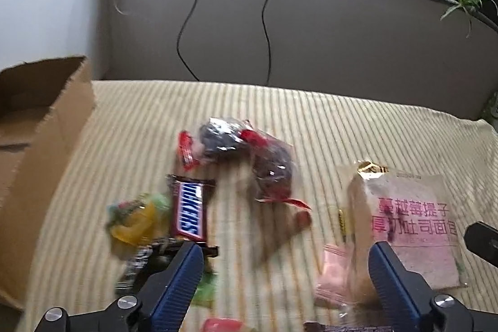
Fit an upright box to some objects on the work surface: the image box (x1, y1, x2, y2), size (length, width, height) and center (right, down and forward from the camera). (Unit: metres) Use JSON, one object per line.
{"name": "brown chocolate bar", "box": [168, 175, 215, 243], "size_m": [0.063, 0.038, 0.018], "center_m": [-0.047, 0.030, 0.200]}
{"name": "red clear snack packet", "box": [240, 128, 311, 210], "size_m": [0.068, 0.033, 0.034], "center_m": [0.017, 0.007, 0.220]}
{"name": "red clear snack packet", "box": [177, 117, 251, 171], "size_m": [0.060, 0.036, 0.028], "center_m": [-0.030, -0.015, 0.239]}

